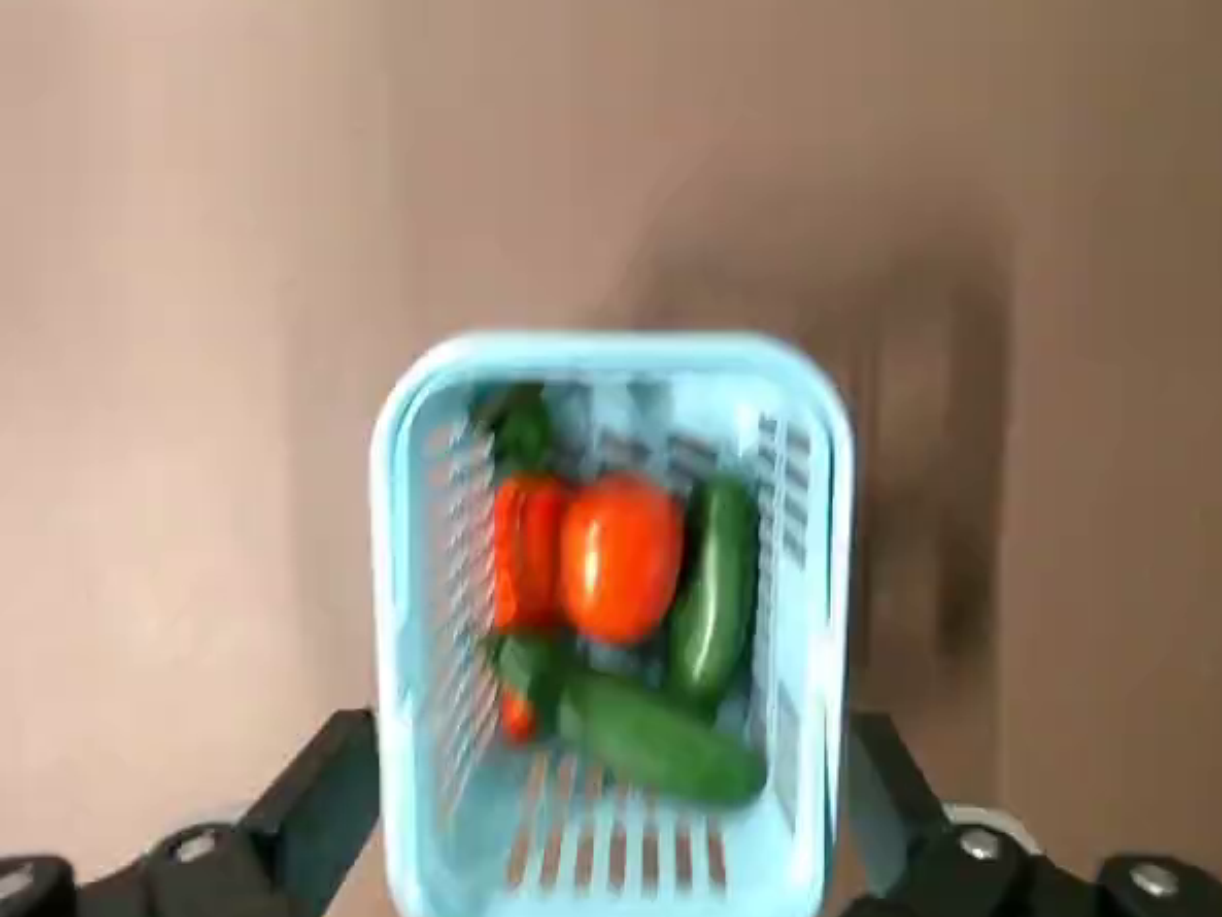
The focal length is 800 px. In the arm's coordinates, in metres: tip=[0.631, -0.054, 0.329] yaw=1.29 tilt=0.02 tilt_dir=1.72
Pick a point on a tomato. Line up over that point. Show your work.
Tomato: pixel (621, 540)
Where the gripper would land: (638, 485)
Offset right in the image ≈ -0.009 m
Offset up in the image ≈ -0.026 m
Image right, in the arm's axes = (cos(yaw), sin(yaw)) = (cos(1.29), sin(1.29)) = (0.277, 0.961)
Image up, in the arm's axes = (-sin(yaw), cos(yaw)) = (-0.961, 0.277)
Move = offset right * image right + offset up * image up = -0.009 * (0.277, 0.961) + (-0.026) * (-0.961, 0.277) = (0.022, -0.016) m
Goal = tip + move = (0.631, -0.054) + (0.022, -0.016) = (0.653, -0.070) m
Distance to move = sqrt(0.022^2 + (-0.016)^2) = 0.027 m
Lined up already (within 0.02 m)? 0.027 >= 0.02, so no
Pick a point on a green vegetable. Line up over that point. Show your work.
Green vegetable: pixel (662, 746)
Where the gripper would land: (638, 485)
Offset right in the image ≈ 0.011 m
Offset up in the image ≈ -0.137 m
Image right, in the arm's axes = (cos(yaw), sin(yaw)) = (cos(1.29), sin(1.29)) = (0.277, 0.961)
Image up, in the arm's axes = (-sin(yaw), cos(yaw)) = (-0.961, 0.277)
Move = offset right * image right + offset up * image up = 0.011 * (0.277, 0.961) + (-0.137) * (-0.961, 0.277) = (0.135, -0.027) m
Goal = tip + move = (0.631, -0.054) + (0.135, -0.027) = (0.766, -0.081) m
Distance to move = sqrt(0.135^2 + (-0.027)^2) = 0.138 m
Lined up already (within 0.02 m)? 0.138 >= 0.02, so no
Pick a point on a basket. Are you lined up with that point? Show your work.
Basket: pixel (505, 837)
Where the gripper would land: (638, 485)
Offset right in the image ≈ -0.071 m
Offset up in the image ≈ -0.178 m
Image right, in the arm's axes = (cos(yaw), sin(yaw)) = (cos(1.29), sin(1.29)) = (0.277, 0.961)
Image up, in the arm's axes = (-sin(yaw), cos(yaw)) = (-0.961, 0.277)
Move = offset right * image right + offset up * image up = -0.071 * (0.277, 0.961) + (-0.178) * (-0.961, 0.277) = (0.151, -0.118) m
Goal = tip + move = (0.631, -0.054) + (0.151, -0.118) = (0.782, -0.172) m
Distance to move = sqrt(0.151^2 + (-0.118)^2) = 0.192 m
Lined up (within 0.02 m)? 0.192 >= 0.02, so no
